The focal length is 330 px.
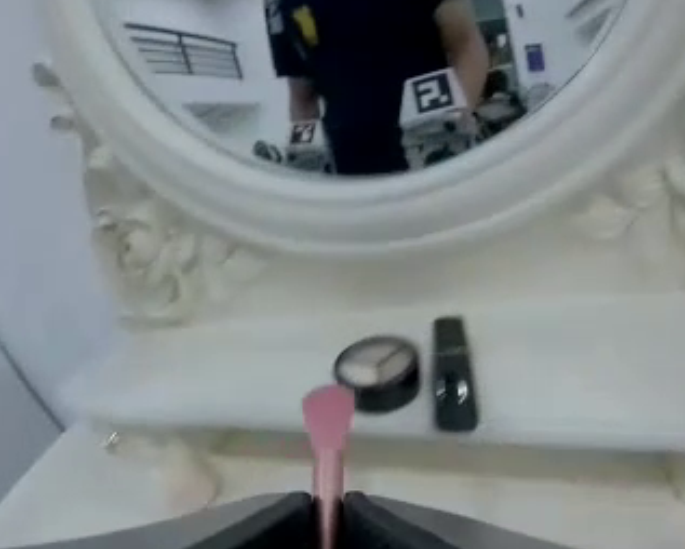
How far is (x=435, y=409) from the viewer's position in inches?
5.70

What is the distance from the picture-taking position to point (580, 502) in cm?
15.4

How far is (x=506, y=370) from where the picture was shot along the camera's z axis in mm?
166

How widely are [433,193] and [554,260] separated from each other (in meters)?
0.10

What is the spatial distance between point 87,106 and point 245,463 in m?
0.36

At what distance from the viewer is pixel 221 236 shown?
27.9 centimetres

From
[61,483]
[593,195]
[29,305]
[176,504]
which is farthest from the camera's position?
[29,305]

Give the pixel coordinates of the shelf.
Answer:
(666, 364)

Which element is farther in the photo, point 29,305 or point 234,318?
point 29,305

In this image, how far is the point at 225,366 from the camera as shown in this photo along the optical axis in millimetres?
243

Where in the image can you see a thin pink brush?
[325, 420]

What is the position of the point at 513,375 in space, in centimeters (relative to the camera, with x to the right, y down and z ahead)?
(9.4, 5.2, 16.2)

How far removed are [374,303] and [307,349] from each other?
0.07 m

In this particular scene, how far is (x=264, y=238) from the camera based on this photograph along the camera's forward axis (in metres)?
0.25

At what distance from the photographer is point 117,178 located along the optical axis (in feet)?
0.90

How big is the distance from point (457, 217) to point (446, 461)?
0.17 meters

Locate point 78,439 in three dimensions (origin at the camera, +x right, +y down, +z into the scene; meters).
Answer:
(-0.356, 0.208, 0.326)

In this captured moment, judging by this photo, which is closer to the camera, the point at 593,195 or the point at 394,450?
the point at 593,195

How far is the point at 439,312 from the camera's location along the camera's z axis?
0.24m

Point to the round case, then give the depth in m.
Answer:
(377, 372), 0.165 m
